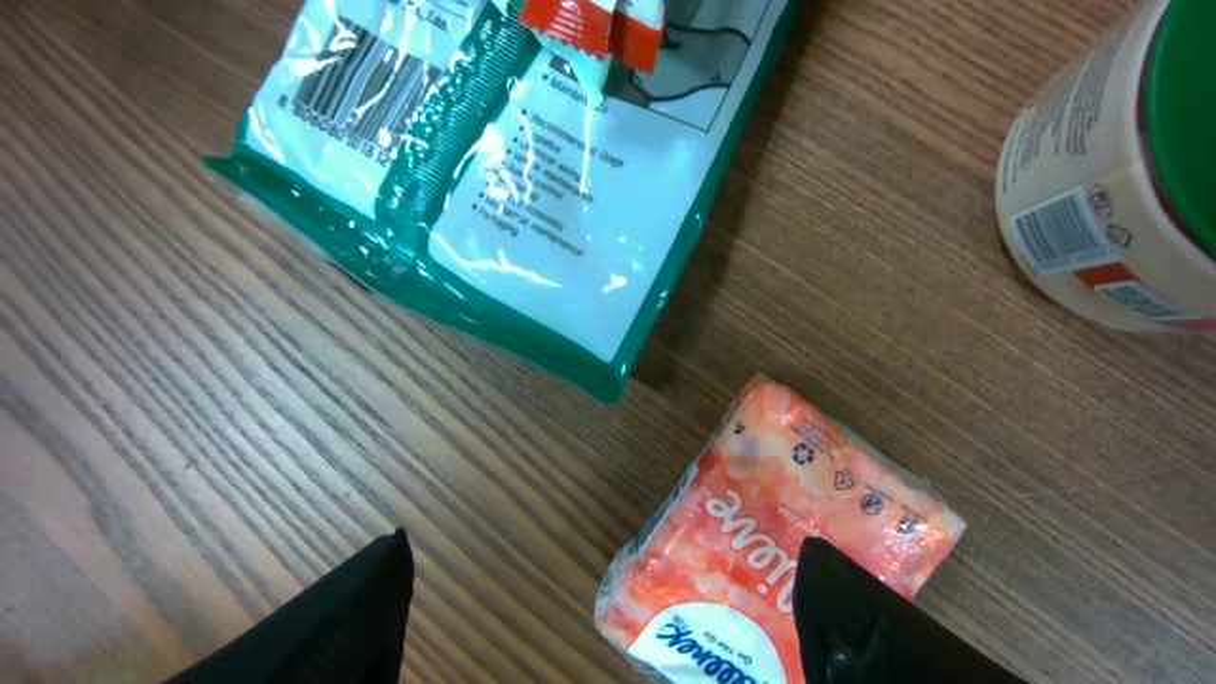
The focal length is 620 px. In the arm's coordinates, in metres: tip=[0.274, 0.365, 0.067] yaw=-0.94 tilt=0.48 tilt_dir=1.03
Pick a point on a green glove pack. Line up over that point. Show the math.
Green glove pack: at (513, 171)
Going straight down, the gripper lands at: (657, 471)
Error right in the image ≈ -0.036 m
Error up in the image ≈ 0.080 m
Image right, in the arm's axes = (cos(yaw), sin(yaw)) = (cos(-0.94), sin(-0.94)) = (0.590, -0.808)
Image up, in the arm's axes = (-sin(yaw), cos(yaw)) = (0.808, 0.590)
Move = error right · image right + error up · image up = -0.036 · (0.590, -0.808) + 0.080 · (0.808, 0.590) = (0.043, 0.076) m
New position = tip + move = (0.274, 0.365) + (0.043, 0.076) = (0.317, 0.441) m
Length of the move = √(0.043² + 0.076²) = 0.087 m
Lined up before moving (within 0.02 m)? 0.087 ≥ 0.02, so no
